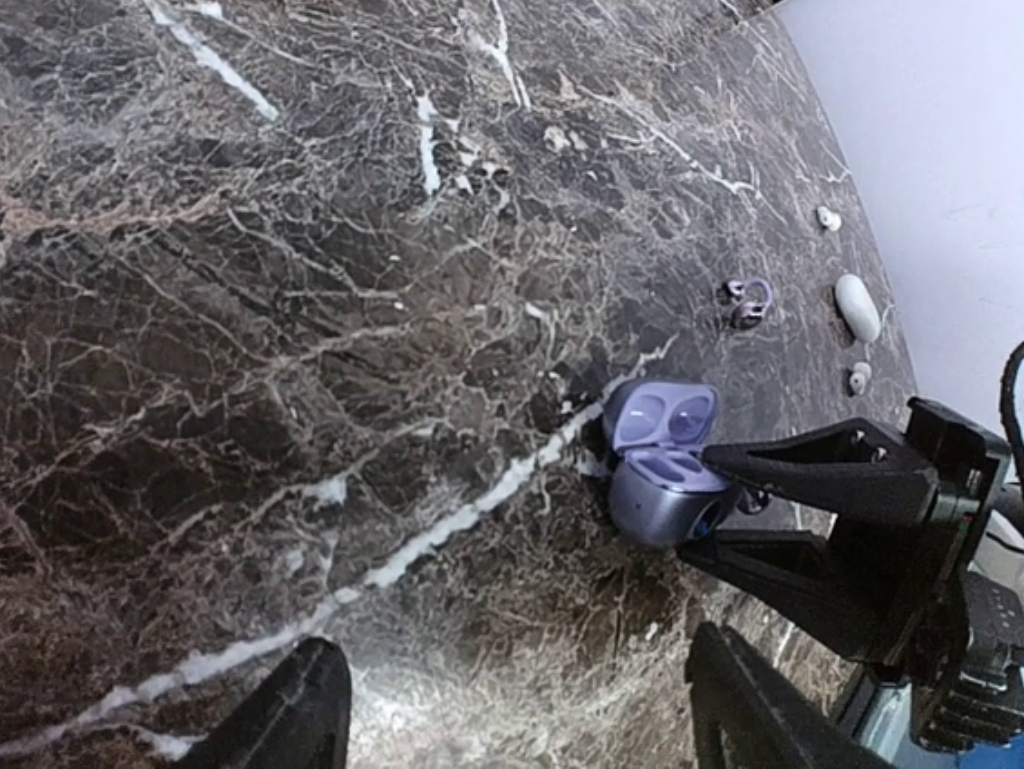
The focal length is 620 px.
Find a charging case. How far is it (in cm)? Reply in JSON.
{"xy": [669, 501], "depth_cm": 18.5}
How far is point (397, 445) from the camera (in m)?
0.157
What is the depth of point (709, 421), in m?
0.224
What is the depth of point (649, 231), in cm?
27.5
